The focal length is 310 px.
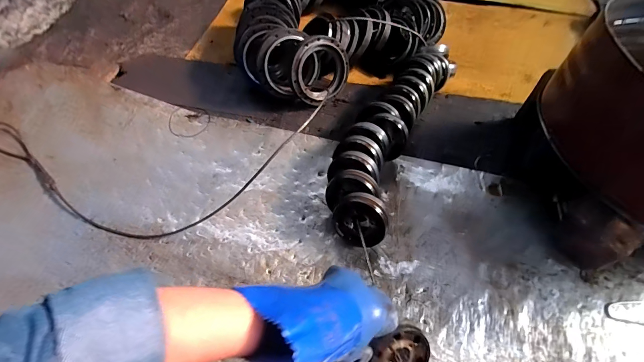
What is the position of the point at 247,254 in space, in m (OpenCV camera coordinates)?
(-0.169, 0.165, 0.707)

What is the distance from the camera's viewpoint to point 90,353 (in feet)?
0.655

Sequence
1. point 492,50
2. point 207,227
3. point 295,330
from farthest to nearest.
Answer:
point 492,50
point 207,227
point 295,330

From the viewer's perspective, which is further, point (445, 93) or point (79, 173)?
point (445, 93)

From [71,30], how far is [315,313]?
157.3 cm

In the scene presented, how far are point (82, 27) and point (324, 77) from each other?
1.042 m

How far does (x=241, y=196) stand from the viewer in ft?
2.589

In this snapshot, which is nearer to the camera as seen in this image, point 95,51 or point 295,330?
point 295,330

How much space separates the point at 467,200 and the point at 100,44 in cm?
137.3

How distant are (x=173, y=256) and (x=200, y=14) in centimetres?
101.2

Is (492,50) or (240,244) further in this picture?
(492,50)

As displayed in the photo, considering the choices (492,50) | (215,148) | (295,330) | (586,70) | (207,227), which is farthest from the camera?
(492,50)

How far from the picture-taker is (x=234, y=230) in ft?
2.439

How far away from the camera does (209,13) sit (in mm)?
1252

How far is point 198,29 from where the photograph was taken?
1.209m

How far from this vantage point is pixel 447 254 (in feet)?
2.301

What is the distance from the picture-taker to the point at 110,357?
207 millimetres

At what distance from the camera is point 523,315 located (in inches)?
24.76

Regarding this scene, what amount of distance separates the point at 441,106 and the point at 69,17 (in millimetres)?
1530

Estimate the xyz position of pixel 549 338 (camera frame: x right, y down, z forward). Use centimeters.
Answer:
(44.2, 30.6, 60.9)

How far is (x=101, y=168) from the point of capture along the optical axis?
80.9cm

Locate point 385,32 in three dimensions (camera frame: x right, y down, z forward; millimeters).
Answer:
(202, -471, 991)

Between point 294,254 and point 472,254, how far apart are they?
397 mm
